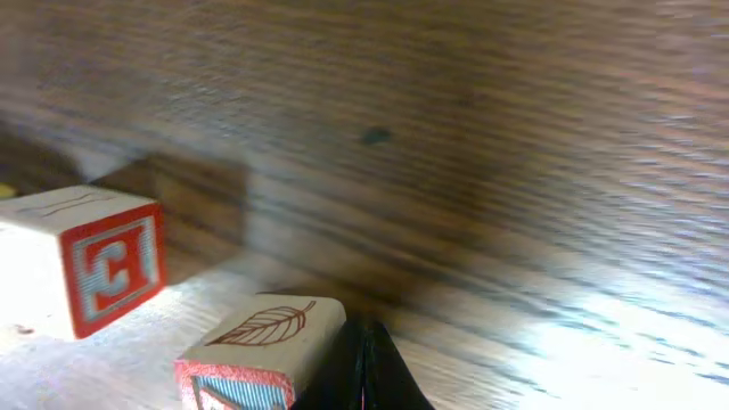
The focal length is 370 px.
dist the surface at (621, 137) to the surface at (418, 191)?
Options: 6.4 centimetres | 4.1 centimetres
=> 4.1 centimetres
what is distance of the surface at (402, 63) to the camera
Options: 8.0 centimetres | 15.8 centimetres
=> 8.0 centimetres
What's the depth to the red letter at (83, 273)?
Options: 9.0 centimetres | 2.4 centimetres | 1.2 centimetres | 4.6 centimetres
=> 9.0 centimetres
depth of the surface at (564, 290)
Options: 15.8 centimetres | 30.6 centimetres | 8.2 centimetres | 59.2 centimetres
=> 8.2 centimetres
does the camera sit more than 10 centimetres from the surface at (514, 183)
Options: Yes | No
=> No
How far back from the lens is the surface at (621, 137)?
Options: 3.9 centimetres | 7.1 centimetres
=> 7.1 centimetres
